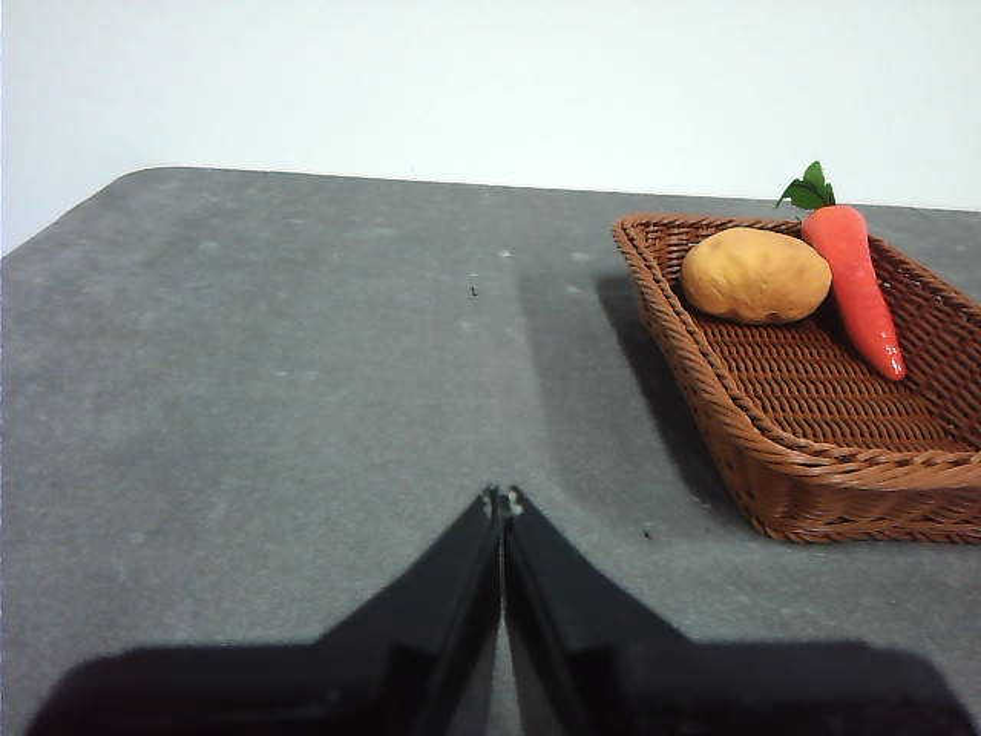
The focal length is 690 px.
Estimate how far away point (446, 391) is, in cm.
39.3
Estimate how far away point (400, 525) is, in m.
0.300
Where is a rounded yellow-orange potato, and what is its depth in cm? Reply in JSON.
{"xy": [751, 276], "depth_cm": 44.1}
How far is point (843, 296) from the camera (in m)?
0.445
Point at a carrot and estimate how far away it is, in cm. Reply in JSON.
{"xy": [836, 230], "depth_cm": 46.8}
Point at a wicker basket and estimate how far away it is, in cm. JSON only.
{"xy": [830, 451], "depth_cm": 25.9}
